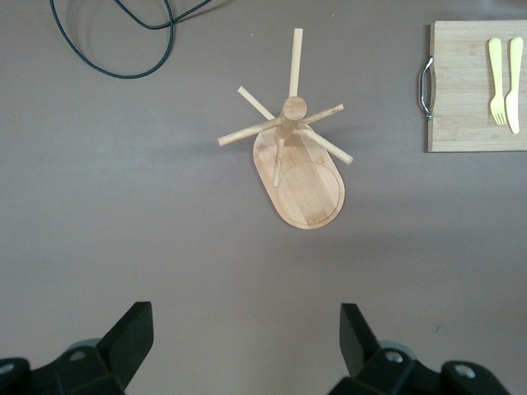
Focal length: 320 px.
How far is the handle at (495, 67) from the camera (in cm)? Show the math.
Physical size: about 10.0 cm
Opposite edges: (494, 38), (496, 94)
Size in the image = sqrt((496 - 494)^2 + (94 - 38)^2) = 56 px
Depth = focal length * physical size / size in the image = 320 * 10.0 / 56 = 57.1 cm
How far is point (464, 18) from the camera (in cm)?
59.7
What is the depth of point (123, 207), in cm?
61.3
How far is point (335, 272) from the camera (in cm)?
63.3
